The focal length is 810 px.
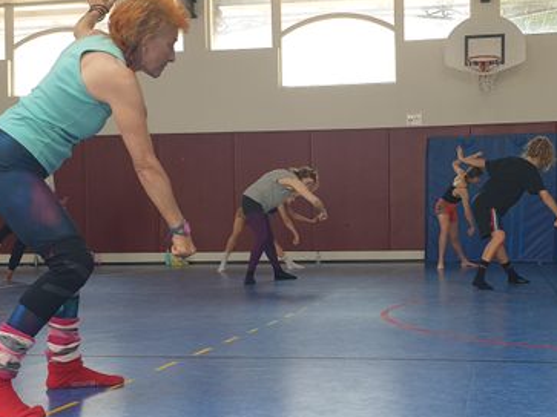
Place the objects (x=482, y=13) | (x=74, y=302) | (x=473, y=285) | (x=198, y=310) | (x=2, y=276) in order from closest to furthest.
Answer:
(x=74, y=302)
(x=198, y=310)
(x=473, y=285)
(x=2, y=276)
(x=482, y=13)

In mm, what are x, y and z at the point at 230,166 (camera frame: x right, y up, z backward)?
(-918, 824, -15966)

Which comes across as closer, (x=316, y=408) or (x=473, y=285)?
(x=316, y=408)

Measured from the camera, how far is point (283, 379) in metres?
3.83

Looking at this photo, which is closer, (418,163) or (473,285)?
(473,285)

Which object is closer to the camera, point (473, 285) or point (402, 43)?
point (473, 285)

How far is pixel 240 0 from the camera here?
16.2m

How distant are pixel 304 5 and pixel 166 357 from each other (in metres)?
12.2

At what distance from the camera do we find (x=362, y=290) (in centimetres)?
885

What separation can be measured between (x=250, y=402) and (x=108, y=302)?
5.00 metres

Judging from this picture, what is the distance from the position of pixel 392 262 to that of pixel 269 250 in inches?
223

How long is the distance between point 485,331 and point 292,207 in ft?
33.4

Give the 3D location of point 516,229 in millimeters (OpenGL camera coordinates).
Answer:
(4088, -355, -13559)

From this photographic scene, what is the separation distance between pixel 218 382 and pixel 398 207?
11.8 meters

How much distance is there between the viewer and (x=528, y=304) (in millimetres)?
6869

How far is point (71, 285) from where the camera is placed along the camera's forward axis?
3.19 m

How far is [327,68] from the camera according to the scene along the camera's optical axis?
15702 millimetres

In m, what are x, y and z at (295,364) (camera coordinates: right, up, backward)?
(0.09, -0.82, -4.25)

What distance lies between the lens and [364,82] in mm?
15450

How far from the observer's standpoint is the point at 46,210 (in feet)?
10.5

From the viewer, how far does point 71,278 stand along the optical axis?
125 inches

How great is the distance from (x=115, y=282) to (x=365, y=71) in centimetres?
690

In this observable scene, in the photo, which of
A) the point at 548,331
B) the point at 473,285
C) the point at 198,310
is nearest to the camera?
the point at 548,331
